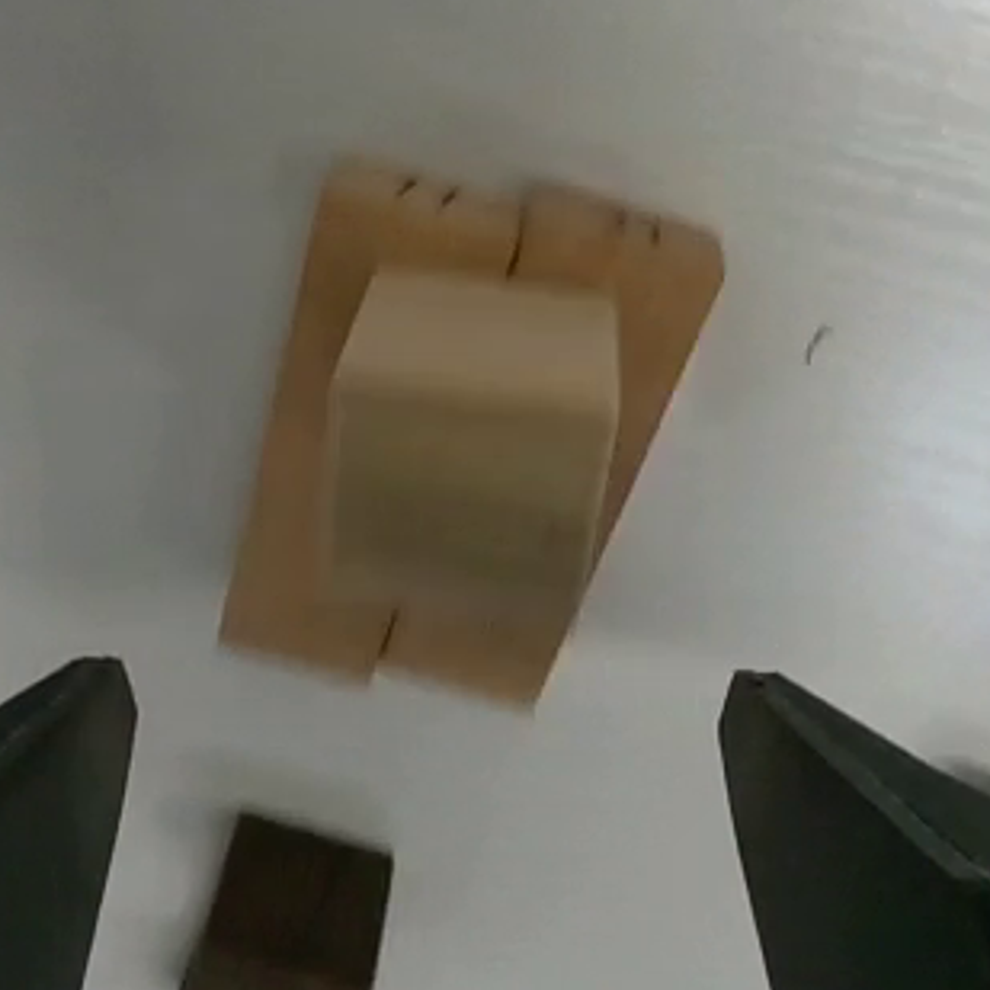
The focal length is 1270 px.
<question>Would cropping away the right half of the photo leave the notched dark block at [299, 908] in it?</question>
<answer>yes</answer>
<question>To slide the notched dark block at [299, 908] away from the centre of the photo, which side of it should I push, left or right?</question>
<answer>right</answer>
